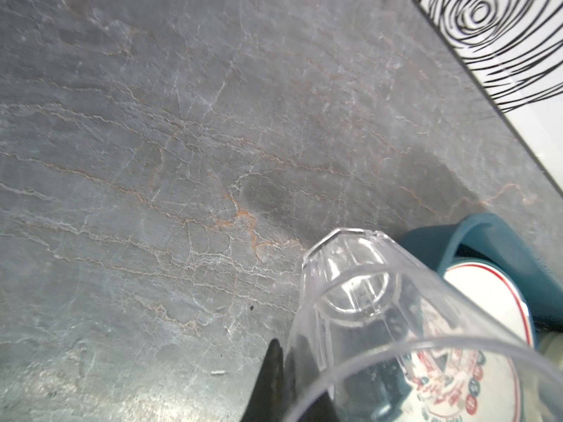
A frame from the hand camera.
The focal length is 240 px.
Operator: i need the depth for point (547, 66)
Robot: The depth is 11.2 in.
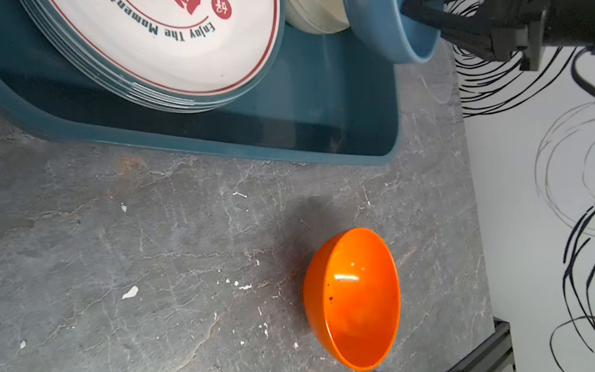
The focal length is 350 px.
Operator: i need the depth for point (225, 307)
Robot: The depth is 11.0 in.
